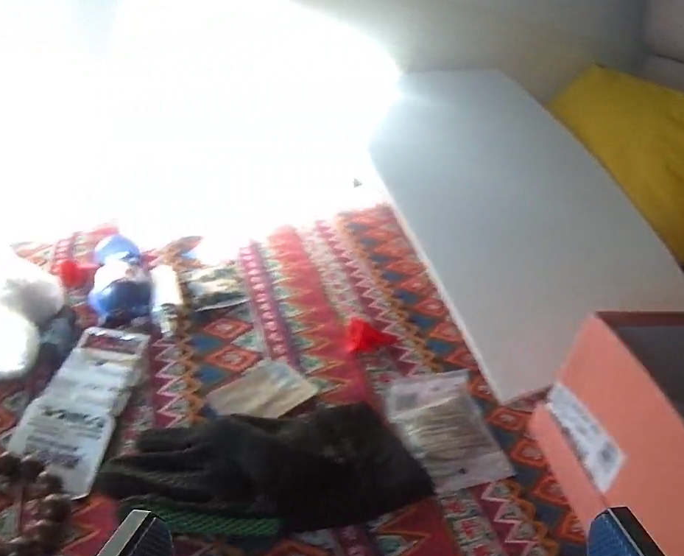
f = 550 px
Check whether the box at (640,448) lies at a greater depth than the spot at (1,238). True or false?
False
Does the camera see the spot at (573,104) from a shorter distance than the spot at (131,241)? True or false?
False
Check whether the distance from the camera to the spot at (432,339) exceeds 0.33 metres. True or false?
True
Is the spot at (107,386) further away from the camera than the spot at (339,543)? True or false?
True
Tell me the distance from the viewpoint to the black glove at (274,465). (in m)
0.332 metres
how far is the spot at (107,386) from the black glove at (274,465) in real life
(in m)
0.158 metres
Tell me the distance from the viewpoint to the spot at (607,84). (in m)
0.722 metres
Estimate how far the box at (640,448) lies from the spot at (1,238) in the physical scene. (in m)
0.694 metres
